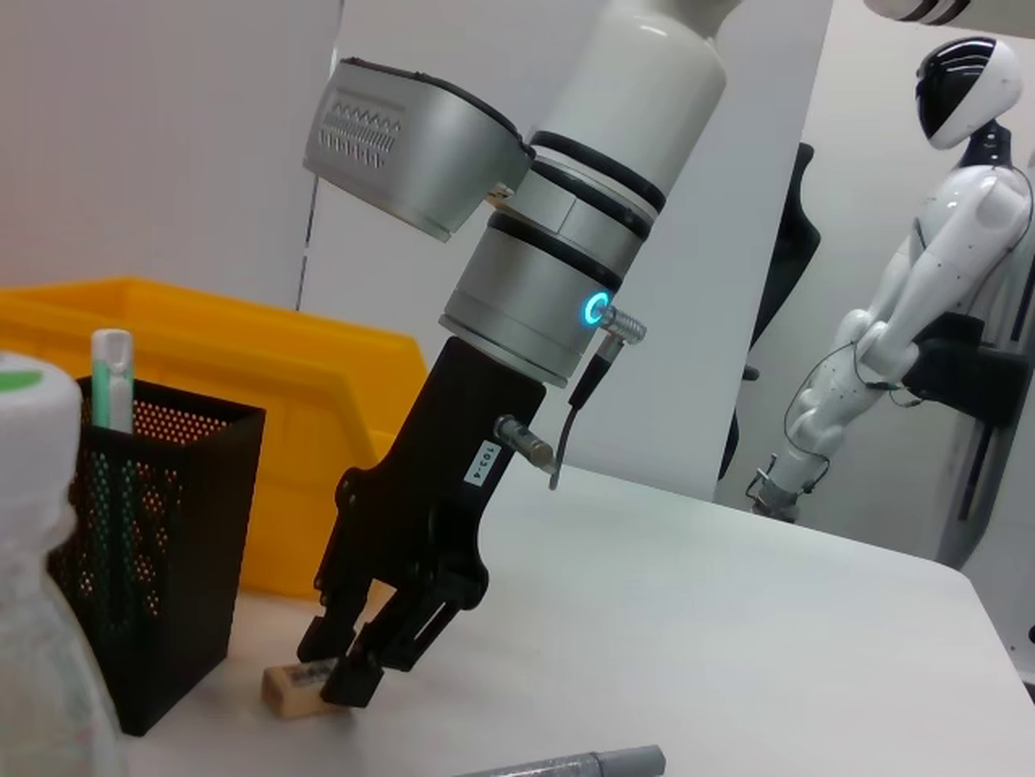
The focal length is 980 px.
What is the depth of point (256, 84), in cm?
75.8
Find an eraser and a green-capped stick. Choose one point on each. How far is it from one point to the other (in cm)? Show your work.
Eraser: pixel (303, 688), depth ~ 38.1 cm
Green-capped stick: pixel (112, 390), depth ~ 38.1 cm
Difference across the image ~ 13.6 cm
Depth difference = 38.1 - 38.1 = 0.0 cm
Total distance = sqrt(difference across the image**2 + depth difference**2) = sqrt(13.6**2 + 0.0**2) = 13.6 cm
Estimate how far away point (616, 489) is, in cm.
78.0
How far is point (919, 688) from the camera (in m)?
0.522
